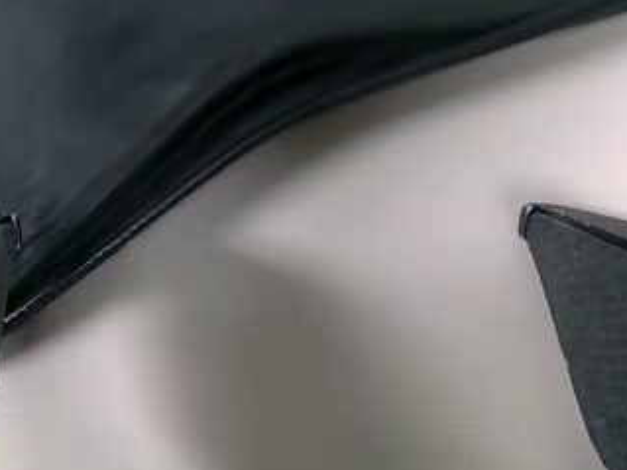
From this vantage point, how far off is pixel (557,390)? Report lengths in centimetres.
around 10.6 centimetres
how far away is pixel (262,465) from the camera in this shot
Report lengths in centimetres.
around 10.8 centimetres
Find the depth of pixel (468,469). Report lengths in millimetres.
around 104 millimetres
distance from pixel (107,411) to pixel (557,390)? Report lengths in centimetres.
around 6.2 centimetres
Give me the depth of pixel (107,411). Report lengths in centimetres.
around 11.2 centimetres
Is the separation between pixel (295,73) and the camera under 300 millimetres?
yep
